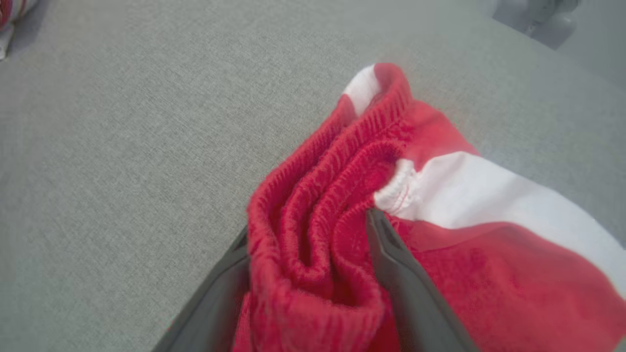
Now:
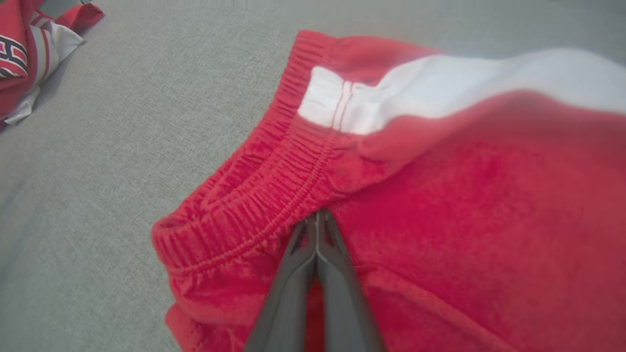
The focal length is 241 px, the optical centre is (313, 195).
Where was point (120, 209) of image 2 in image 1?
[117, 203]
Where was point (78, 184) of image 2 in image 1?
[68, 164]
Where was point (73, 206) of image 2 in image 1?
[63, 187]
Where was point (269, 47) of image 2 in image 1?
[288, 51]
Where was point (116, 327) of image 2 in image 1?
[114, 320]
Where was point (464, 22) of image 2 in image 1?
[482, 74]
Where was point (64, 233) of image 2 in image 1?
[54, 216]
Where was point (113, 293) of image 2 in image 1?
[111, 288]
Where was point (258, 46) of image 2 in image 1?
[276, 45]
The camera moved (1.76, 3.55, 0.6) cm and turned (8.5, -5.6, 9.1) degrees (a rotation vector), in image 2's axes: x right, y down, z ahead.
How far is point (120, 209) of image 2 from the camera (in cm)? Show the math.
Match in image 1: (117, 203)
Lens distortion: small
Corrected for the turn = (117, 203) rotated by (-8.5, 5.6, -9.1) degrees = (155, 265)
Disparity in y = 265 − 209 = 56 px
Pixels from centre = 265 − 195 = 70 px
Depth = (focal length × move down − pixels from centre × move ahead) ÷ disparity = (241 × 3.55 − 70 × 0.6) ÷ 56 = (855.55 − 42) ÷ 56 = 813.55 ÷ 56 = 14.5 cm
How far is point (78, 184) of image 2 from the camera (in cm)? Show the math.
Match in image 1: (68, 164)
Lens distortion: too large to triangulate
Depth by eye ≈ 16.3 cm
